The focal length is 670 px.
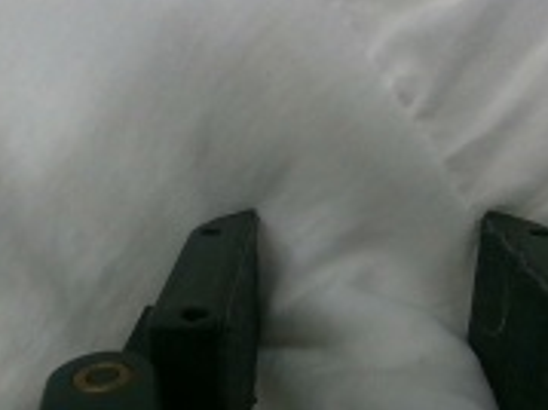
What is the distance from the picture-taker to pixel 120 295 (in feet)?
0.423

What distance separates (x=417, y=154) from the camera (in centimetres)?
11.5

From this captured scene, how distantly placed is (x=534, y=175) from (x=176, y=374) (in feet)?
0.227

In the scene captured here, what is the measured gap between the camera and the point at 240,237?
0.327 ft

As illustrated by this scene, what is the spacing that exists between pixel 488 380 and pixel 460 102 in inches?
1.81

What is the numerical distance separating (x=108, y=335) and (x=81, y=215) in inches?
0.93

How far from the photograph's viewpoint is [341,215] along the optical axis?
120mm

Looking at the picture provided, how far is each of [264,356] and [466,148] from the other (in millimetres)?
50

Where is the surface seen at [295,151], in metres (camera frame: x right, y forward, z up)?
(0.004, 0.120, 0.009)

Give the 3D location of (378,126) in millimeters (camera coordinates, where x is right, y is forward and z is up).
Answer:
(18, 116, 13)

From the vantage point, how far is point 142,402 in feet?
0.218

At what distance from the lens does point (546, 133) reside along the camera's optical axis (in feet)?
0.356

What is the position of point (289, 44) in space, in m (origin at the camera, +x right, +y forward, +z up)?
(0.003, 0.118, 0.028)

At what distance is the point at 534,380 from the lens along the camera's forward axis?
8.1cm

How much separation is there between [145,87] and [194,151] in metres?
0.015

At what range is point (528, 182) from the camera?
11.1cm

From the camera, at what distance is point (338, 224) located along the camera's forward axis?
12.0 centimetres

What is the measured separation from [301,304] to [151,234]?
0.032 metres
